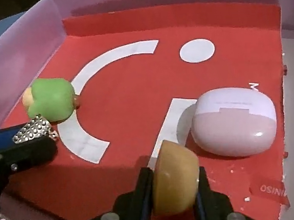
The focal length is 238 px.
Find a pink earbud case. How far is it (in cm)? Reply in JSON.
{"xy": [234, 122], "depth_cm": 12.8}
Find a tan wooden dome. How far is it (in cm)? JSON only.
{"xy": [173, 178], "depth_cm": 9.6}
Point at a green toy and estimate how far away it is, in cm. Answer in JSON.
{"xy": [52, 104], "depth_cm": 17.5}
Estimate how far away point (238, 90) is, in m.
0.14
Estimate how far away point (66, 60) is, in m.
0.25
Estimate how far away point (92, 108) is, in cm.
19.4
